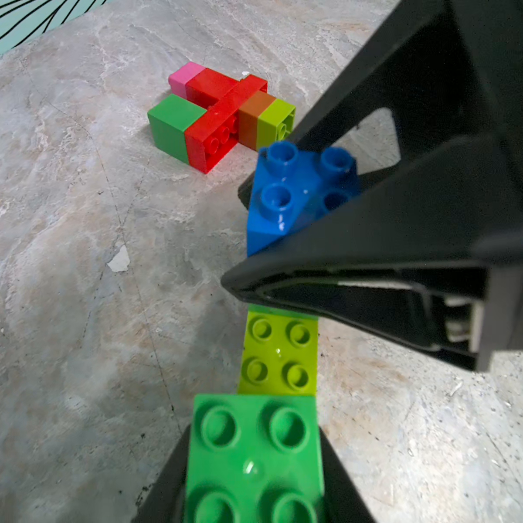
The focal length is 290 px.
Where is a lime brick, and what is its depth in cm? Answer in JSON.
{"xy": [277, 354], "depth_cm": 10.7}
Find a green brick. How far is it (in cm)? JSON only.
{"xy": [253, 456], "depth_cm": 6.8}
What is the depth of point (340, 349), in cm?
18.2
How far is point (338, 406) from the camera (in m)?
0.17
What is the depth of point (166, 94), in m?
0.31
